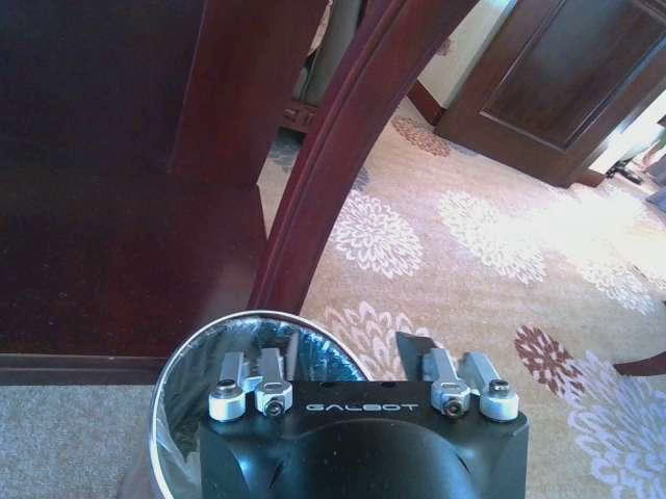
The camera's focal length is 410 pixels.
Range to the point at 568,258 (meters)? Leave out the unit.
1.554
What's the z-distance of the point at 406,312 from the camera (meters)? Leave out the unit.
0.937
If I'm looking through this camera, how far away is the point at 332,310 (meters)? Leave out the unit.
0.845
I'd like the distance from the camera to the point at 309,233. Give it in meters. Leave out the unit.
0.512
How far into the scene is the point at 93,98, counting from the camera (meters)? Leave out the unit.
0.683
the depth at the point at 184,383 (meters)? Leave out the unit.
0.438
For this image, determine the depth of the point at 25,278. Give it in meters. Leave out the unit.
0.545
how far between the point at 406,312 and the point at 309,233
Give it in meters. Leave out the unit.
0.498
